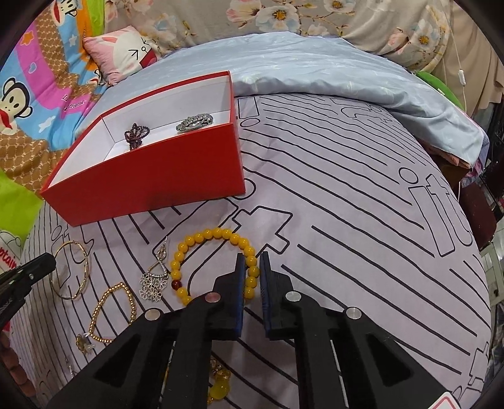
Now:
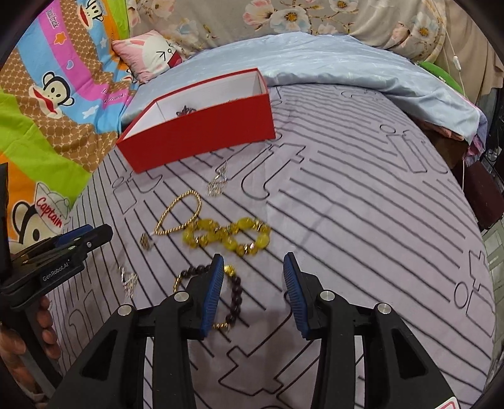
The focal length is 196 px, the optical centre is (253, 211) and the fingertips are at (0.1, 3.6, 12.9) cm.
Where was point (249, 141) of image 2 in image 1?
[204, 198]
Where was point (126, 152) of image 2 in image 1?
[53, 202]
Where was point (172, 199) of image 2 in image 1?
[102, 289]
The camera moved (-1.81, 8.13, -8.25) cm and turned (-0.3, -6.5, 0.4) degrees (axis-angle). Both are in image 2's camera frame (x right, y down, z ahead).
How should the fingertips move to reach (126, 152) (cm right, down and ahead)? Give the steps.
Match in image 1: (53, 202)
Lens distortion: too large to triangulate
Depth ≈ 23.6 cm
Right of the camera ≈ -18.8 cm
Down from the camera ≈ -8.9 cm
Offset = (right, down, depth) − fingertips = (-18.8, -8.9, 23.6) − (0.1, 3.6, 12.9) = (-18.9, -12.5, 10.7) cm
Would the fingertips close on that exact spot? no
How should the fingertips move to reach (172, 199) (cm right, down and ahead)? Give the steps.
Match in image 1: (102, 289)
Lens distortion: too large to triangulate
Depth ≈ 21.8 cm
Right of the camera ≈ -9.6 cm
Down from the camera ≈ -1.5 cm
Offset = (right, down, depth) − fingertips = (-9.6, -1.5, 21.8) − (0.1, 3.6, 12.9) = (-9.7, -5.1, 8.9) cm
Would the fingertips close on that exact spot? no
